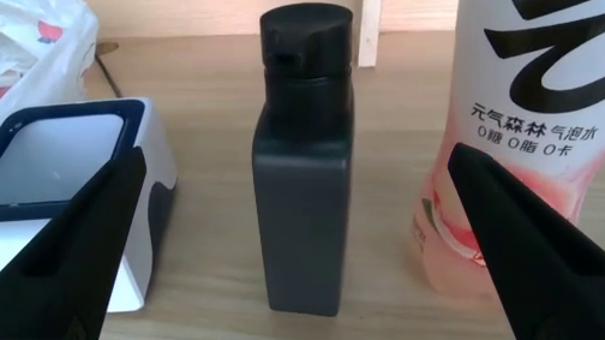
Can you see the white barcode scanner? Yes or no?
Yes.
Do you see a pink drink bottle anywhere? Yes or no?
Yes.
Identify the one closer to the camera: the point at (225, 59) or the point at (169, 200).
The point at (169, 200).
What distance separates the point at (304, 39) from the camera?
110 mm.
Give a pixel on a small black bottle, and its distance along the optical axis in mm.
(304, 174), 134 mm
